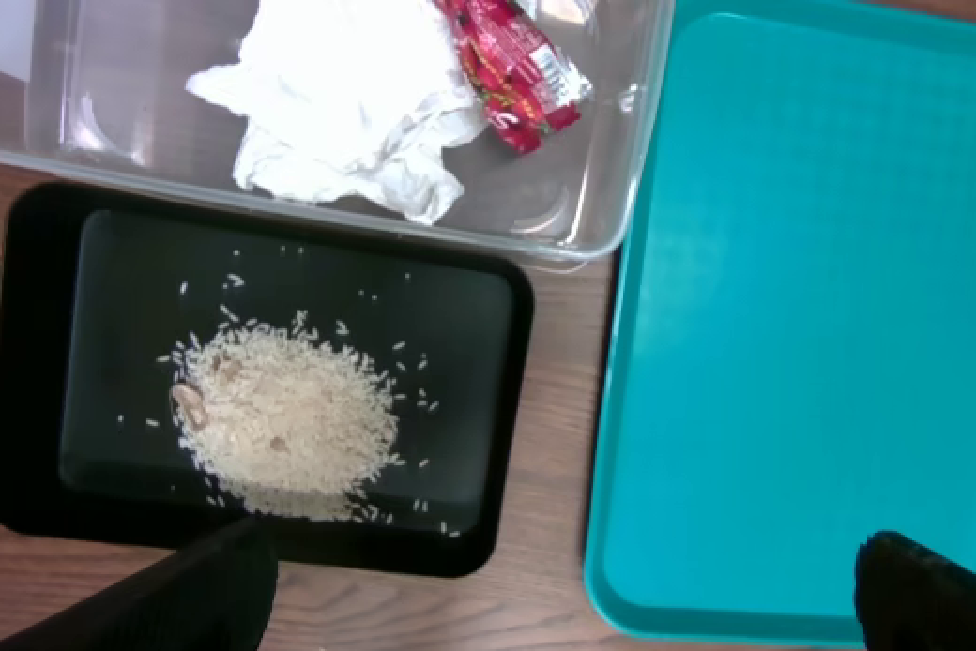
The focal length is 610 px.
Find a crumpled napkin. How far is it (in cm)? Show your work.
Pixel: (344, 113)
Endpoints: (202, 71), (484, 123)
Apparent size = √((484 - 202)² + (123 - 71)²) = 287 px
Physical size ≈ 15.5 cm
Distance from the camera = focal length × physical size / apparent size = 610 × 15.5 / 287 = 32.9 cm
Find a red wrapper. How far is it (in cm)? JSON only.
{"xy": [513, 66], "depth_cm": 33.7}
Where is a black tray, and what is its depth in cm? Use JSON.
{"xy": [42, 378], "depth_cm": 34.1}
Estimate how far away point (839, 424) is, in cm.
40.9
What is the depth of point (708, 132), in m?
0.382
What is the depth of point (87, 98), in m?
0.335
